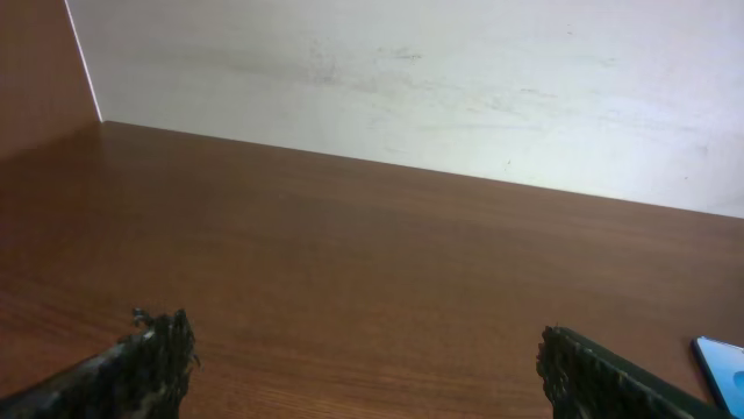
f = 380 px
<question>What forward advance puts the fingertips level with the phone located at (719, 355)? (Unit: mm)</question>
<answer>168mm</answer>
<question>alignment move for the phone located at (719, 355)? (Unit: mm)</question>
<answer>right: 303mm / down: 185mm</answer>
